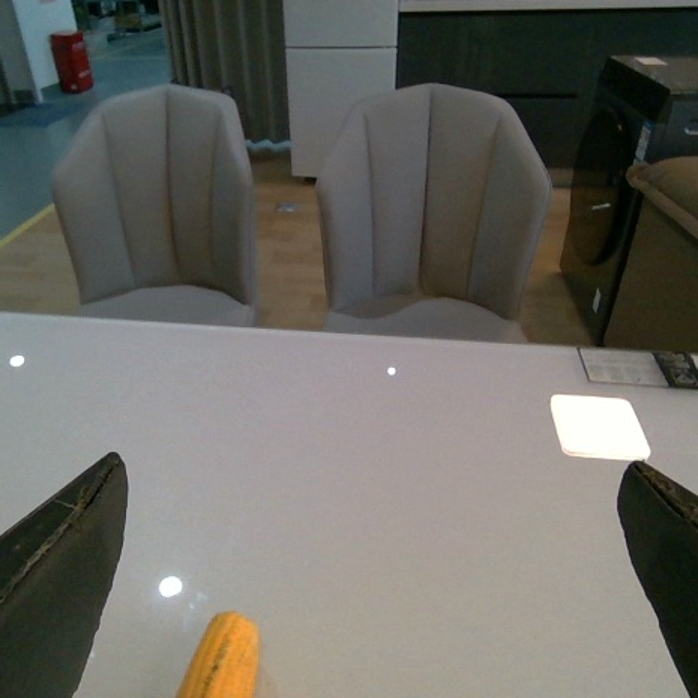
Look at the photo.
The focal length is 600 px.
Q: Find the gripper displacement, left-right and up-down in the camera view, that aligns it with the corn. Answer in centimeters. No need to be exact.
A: 7 cm to the left; 29 cm down
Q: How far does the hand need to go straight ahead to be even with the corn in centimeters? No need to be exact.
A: about 14 cm
